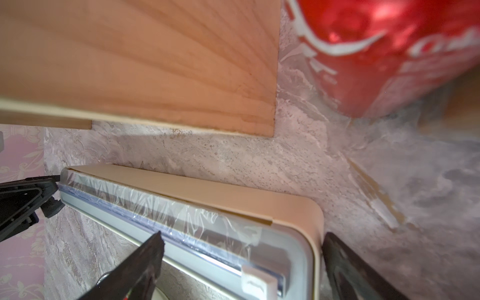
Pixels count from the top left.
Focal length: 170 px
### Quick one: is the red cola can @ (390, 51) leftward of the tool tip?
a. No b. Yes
a.

